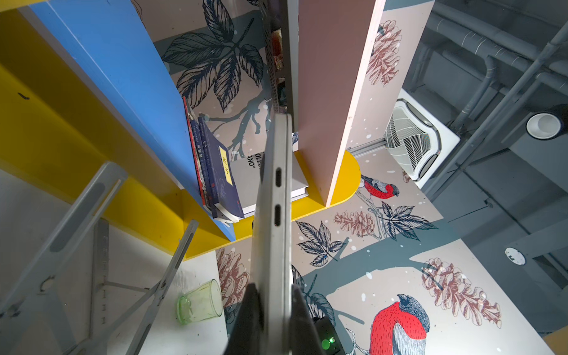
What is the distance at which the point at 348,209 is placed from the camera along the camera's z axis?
959mm

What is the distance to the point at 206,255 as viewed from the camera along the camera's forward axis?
0.70 m

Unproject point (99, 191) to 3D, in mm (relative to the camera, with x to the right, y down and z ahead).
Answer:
(-133, 9, 145)

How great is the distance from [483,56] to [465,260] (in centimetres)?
167.6

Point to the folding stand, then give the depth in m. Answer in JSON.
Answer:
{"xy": [78, 219], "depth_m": 0.135}

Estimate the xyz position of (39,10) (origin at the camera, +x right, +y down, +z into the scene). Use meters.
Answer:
(-0.151, -0.096, 0.121)

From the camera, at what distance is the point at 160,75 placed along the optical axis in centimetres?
31.0

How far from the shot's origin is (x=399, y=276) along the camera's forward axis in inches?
31.72

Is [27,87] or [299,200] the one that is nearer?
[27,87]

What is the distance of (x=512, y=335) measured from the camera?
0.69 meters

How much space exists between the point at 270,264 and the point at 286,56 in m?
0.47

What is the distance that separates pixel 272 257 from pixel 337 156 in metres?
0.35

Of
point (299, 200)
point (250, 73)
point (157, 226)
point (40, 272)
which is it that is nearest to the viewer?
point (40, 272)

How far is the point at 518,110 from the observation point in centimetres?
172.0

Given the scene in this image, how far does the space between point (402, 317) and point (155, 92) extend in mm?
928

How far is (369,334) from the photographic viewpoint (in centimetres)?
71.9

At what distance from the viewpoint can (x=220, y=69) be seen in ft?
2.03

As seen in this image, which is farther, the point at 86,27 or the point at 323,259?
the point at 323,259

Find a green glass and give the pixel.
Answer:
(200, 303)
